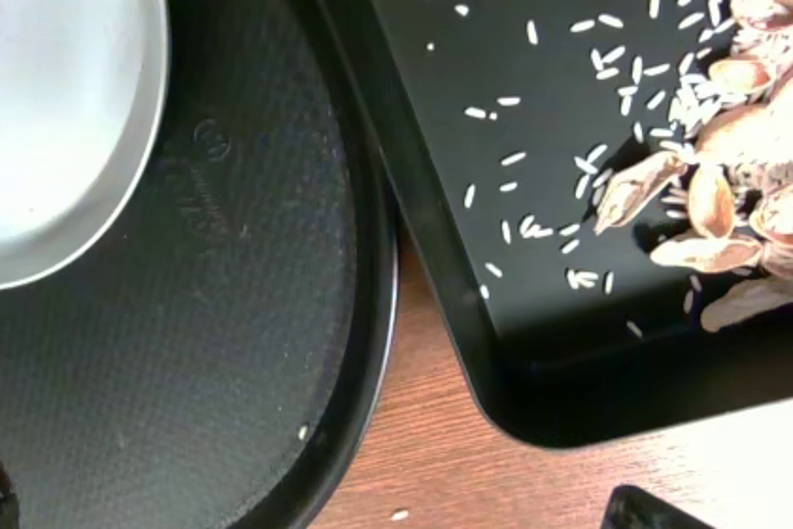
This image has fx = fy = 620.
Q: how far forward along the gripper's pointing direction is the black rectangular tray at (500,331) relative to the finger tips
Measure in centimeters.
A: 11.9 cm
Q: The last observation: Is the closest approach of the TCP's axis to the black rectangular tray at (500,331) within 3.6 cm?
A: No
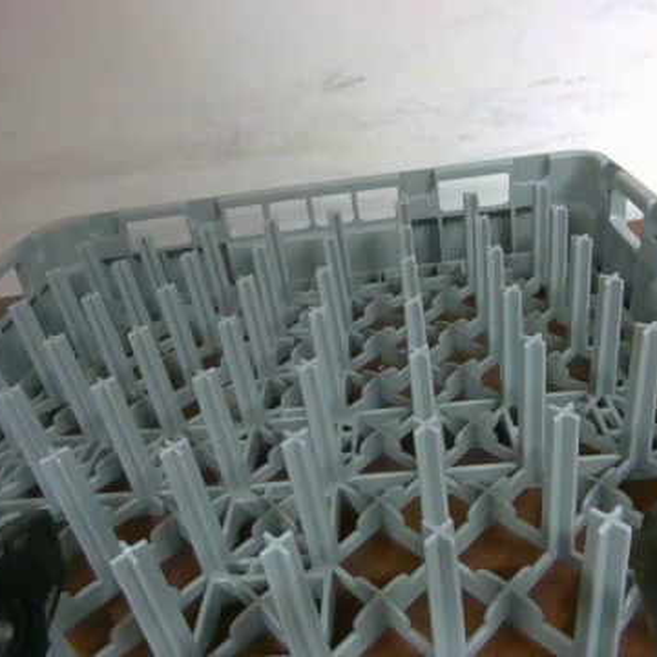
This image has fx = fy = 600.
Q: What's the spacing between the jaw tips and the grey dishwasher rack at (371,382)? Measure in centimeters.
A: 29.6 cm
